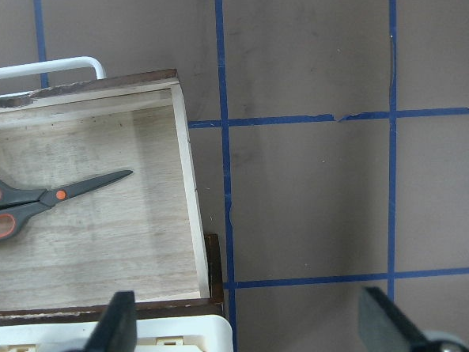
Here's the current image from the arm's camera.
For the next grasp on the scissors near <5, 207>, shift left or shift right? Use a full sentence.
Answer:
The lateral correction needed for the scissors near <5, 207> is to the left.
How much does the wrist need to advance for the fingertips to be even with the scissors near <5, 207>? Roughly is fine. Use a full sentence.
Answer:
In the pointing direction, the distance still to close between the jaws and the scissors near <5, 207> is 24 centimeters.
